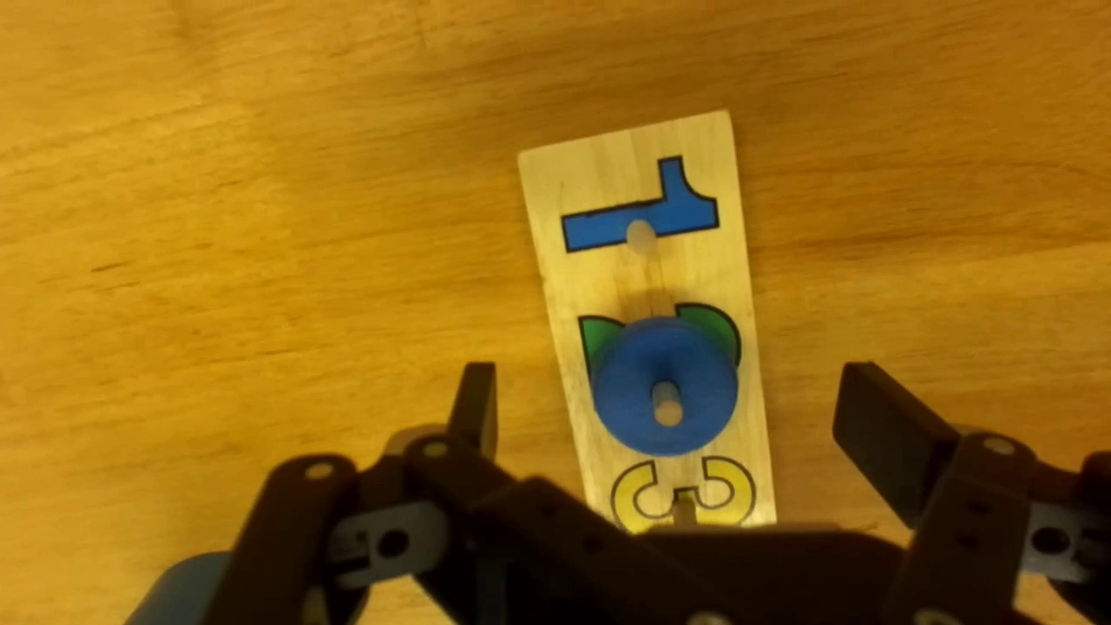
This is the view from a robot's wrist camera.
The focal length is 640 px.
Question: I'm curious, is the pale wooden peg board at pixel (588, 174) narrower than 8 cm? (Y/N)
Answer: Y

Question: Which way does the green marking at pixel (704, 315) have to go in the picture to reach the pale wooden peg board at pixel (588, 174)? Up or down?
Answer: Up

